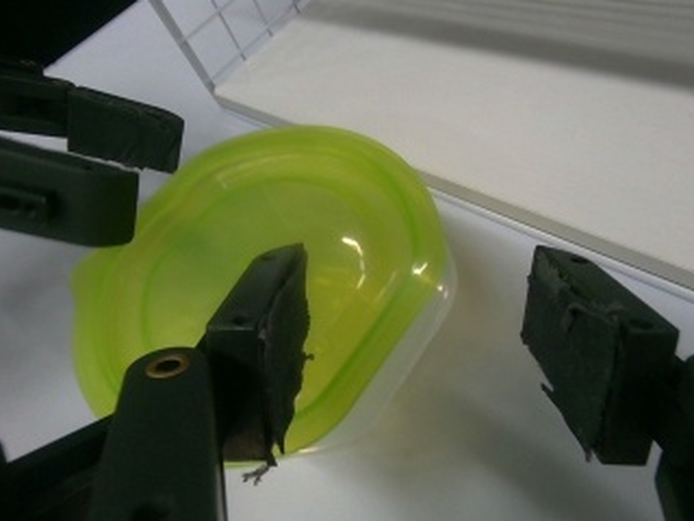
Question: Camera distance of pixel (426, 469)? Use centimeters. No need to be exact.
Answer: 15 cm

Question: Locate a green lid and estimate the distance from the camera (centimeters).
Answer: (220, 242), 14 cm

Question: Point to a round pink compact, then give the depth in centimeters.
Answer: This photo doesn't show any round pink compact.

